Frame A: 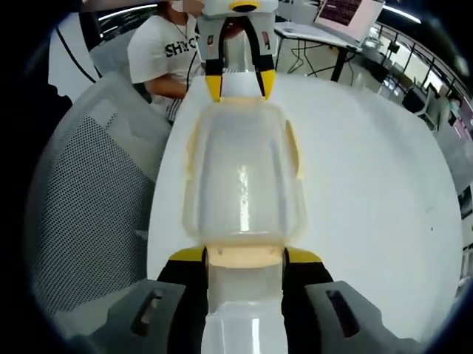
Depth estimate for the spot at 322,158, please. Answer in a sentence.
The spot at 322,158 sits about 23.1 cm away.
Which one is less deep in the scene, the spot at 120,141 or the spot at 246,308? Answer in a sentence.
The nearer one is the spot at 246,308.
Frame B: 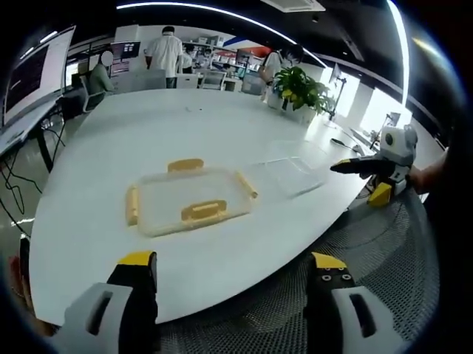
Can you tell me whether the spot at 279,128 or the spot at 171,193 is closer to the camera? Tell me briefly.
The spot at 171,193, I think.
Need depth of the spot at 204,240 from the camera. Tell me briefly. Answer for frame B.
About 18.7 cm.
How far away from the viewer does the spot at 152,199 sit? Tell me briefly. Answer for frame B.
Approximately 21.4 cm.
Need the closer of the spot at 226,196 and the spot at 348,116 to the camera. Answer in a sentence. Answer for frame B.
The spot at 226,196 is nearer the lens.
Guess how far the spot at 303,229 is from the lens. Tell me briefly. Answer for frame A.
Estimated at 18.2 cm.
